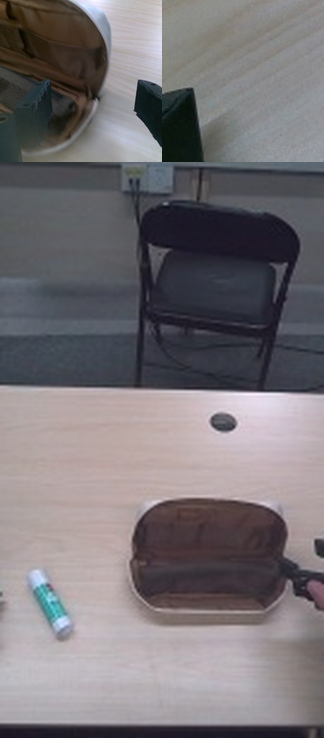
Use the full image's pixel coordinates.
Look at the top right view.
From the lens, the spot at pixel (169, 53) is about 0.12 m away.
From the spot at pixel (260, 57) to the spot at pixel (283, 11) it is 0.02 m.
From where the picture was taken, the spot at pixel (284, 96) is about 0.10 m away.
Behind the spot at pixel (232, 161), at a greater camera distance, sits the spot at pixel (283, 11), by 0.02 m.
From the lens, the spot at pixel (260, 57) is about 0.11 m away.
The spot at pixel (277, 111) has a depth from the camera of 0.10 m.
